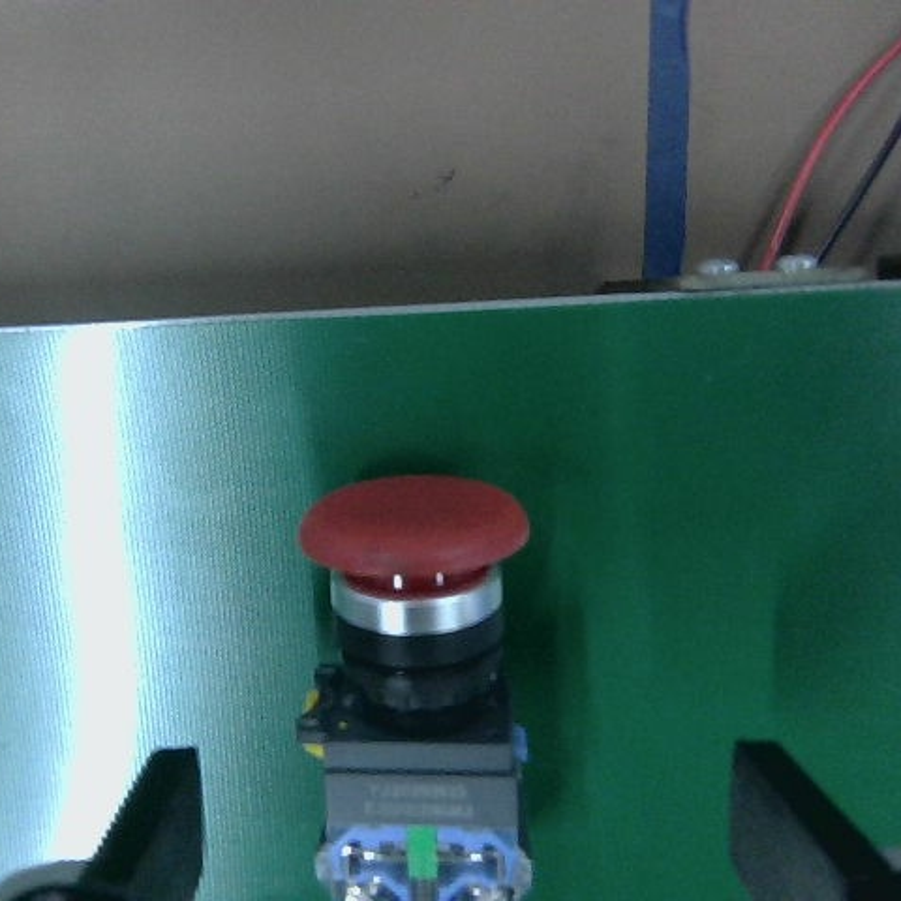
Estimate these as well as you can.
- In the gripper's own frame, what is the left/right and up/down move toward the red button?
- left 0.3 inches; up 1.8 inches
